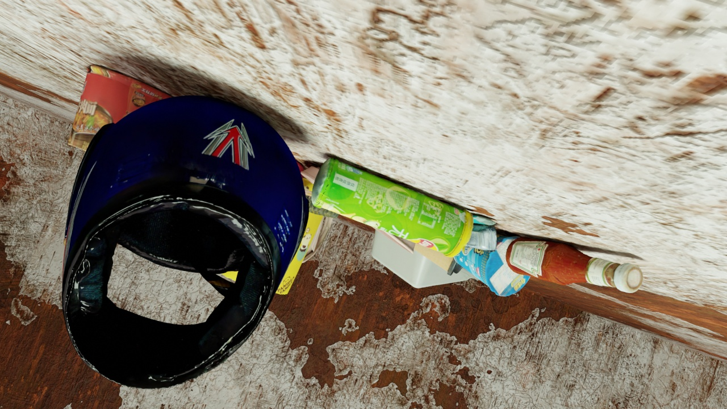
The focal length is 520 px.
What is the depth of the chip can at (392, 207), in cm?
71.9
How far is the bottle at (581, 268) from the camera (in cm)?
70.1
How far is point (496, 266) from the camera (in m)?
0.810
